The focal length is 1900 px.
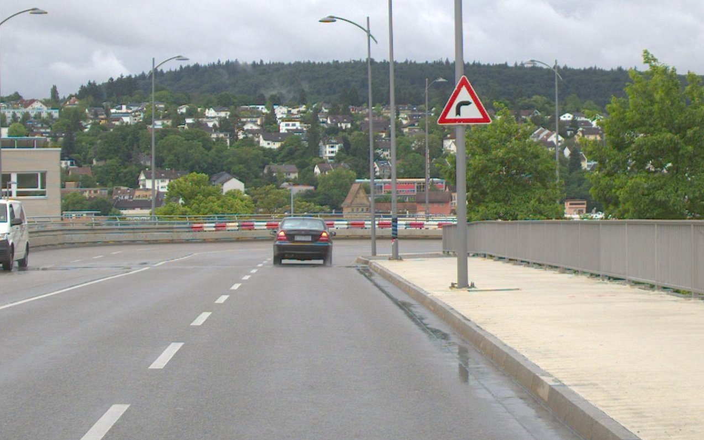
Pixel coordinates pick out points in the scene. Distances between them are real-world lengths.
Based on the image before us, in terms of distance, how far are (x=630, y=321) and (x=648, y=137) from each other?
114 feet

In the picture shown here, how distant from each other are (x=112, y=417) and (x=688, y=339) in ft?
20.8

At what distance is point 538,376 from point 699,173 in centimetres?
3870

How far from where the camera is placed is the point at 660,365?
14.7m

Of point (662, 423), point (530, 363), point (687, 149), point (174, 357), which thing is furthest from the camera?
point (687, 149)

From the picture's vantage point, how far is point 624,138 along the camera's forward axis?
54.6m

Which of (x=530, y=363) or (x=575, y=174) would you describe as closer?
(x=530, y=363)

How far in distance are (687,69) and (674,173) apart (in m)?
2.90

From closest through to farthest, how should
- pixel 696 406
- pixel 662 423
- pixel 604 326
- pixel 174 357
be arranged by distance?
pixel 662 423, pixel 696 406, pixel 174 357, pixel 604 326

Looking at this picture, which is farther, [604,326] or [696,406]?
[604,326]

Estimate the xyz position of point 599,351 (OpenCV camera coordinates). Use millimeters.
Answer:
(2105, 1116, 16206)

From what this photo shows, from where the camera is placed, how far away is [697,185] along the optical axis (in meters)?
52.7

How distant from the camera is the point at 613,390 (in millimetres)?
13046

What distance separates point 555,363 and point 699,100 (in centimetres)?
3941

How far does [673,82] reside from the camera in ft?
178

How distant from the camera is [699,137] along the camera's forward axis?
171ft

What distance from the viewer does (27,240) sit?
2007 inches

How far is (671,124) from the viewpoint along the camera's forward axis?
175ft

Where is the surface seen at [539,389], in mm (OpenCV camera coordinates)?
(1478, 1326, 14947)

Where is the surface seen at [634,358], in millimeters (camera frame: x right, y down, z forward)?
(2266, 1105, 15260)

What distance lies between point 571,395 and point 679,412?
1.49m

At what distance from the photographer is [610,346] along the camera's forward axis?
1674cm

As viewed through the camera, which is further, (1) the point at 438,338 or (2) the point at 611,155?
(2) the point at 611,155
